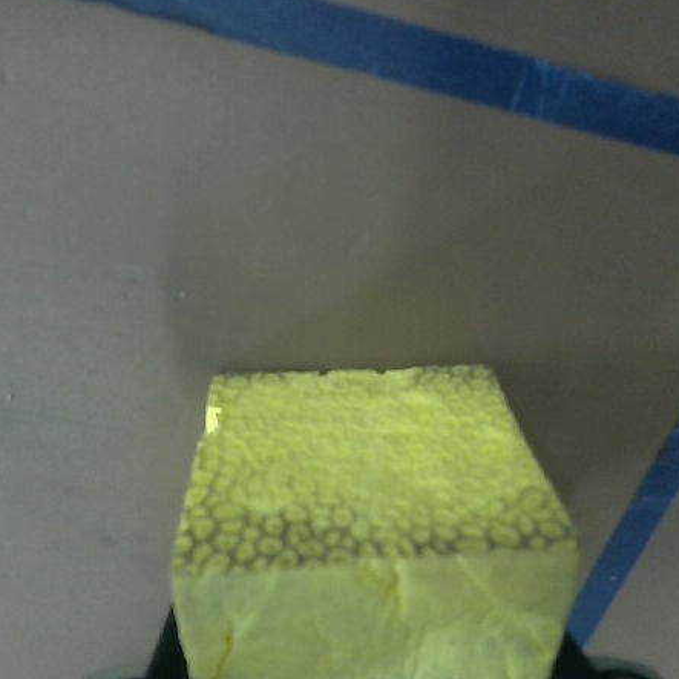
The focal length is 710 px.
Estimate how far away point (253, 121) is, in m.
0.130
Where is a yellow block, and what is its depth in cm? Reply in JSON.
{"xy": [373, 552], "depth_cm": 10.4}
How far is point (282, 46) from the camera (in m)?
0.124
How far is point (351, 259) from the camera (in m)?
0.142
